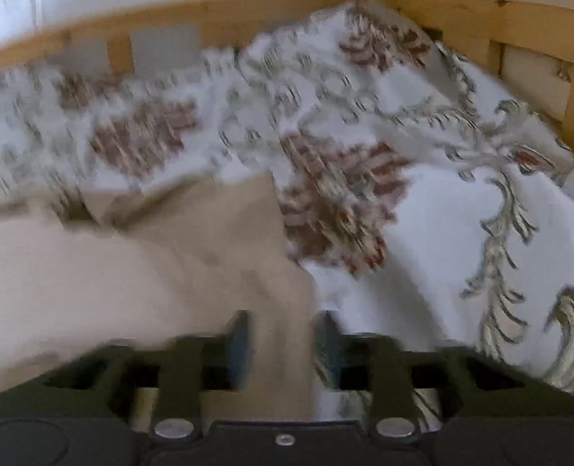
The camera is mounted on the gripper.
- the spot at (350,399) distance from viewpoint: 15.6 centimeters
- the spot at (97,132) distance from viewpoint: 46.7 centimeters
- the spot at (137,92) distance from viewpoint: 57.3 centimeters
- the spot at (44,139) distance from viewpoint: 50.0 centimeters
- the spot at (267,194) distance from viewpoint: 29.4 centimeters
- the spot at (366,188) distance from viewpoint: 26.9 centimeters
